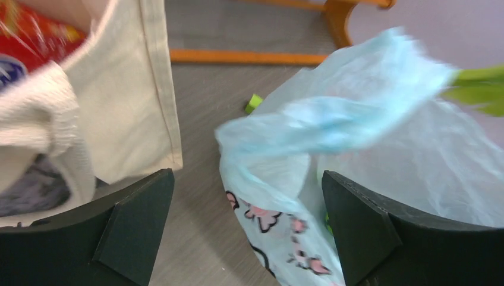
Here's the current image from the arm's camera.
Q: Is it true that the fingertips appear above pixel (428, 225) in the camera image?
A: yes
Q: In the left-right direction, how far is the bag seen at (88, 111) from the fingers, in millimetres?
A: left 96 millimetres
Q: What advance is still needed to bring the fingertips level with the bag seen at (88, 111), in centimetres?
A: approx. 3.2 centimetres
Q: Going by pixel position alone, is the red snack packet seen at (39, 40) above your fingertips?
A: yes
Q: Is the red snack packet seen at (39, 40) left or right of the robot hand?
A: left
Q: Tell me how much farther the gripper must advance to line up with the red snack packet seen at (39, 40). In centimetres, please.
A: approx. 21.1 centimetres
